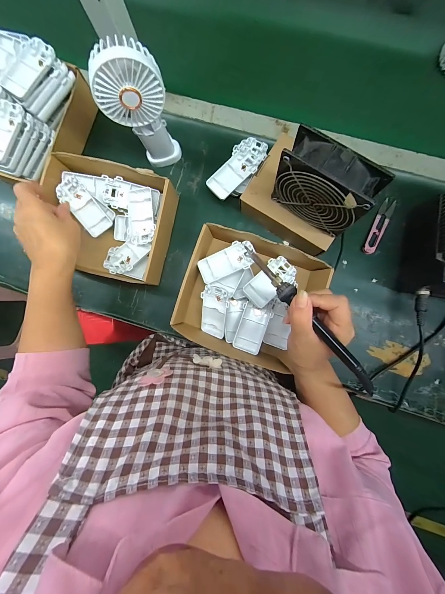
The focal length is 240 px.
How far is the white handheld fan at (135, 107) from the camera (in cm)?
35.5
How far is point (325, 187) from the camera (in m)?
0.292
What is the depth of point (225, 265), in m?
0.386
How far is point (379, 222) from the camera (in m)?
0.408
